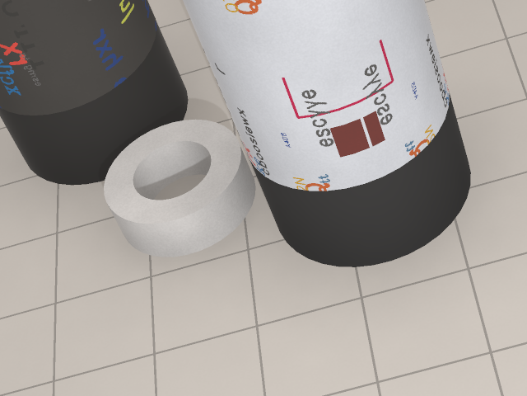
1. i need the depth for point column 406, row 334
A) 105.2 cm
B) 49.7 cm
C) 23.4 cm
B)
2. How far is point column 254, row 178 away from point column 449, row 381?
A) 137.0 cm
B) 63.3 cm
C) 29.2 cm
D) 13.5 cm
D)
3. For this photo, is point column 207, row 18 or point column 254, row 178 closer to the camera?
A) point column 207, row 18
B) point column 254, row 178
A)
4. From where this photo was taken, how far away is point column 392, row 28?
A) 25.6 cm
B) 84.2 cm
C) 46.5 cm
C)
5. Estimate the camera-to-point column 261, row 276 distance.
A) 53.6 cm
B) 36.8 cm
A)
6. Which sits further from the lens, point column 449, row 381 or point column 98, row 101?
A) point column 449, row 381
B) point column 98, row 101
B)
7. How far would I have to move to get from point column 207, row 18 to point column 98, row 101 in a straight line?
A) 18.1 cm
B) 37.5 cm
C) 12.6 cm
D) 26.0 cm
C)
